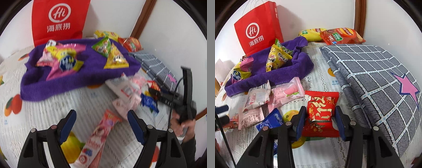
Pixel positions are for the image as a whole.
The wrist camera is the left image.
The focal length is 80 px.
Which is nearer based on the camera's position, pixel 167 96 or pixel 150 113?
pixel 167 96

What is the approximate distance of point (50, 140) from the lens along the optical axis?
4.8 centimetres

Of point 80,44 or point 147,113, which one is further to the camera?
point 80,44

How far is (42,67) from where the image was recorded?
0.175m

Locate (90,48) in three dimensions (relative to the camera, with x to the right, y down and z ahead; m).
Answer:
(-0.048, -0.168, 0.288)

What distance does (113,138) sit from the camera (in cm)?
13.3

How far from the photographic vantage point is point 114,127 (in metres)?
0.147

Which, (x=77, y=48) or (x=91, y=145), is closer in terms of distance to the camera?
(x=91, y=145)

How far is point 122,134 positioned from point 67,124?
11.6 cm

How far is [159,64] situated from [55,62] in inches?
20.85

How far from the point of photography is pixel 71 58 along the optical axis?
14.5 cm

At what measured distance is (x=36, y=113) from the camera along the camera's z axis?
4.56 inches

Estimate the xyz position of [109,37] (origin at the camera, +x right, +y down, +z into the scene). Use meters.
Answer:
(0.039, -0.279, 0.355)

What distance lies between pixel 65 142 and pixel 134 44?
0.515 m

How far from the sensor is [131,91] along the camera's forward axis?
0.176 meters

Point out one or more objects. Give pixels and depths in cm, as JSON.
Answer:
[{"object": "long pink-and-red wafer packet", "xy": [99, 137], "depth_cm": 11.3}, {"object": "pink-yellow bag", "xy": [64, 59], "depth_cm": 13.5}]

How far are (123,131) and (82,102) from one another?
0.343 feet

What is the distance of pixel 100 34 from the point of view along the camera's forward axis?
13.90 inches
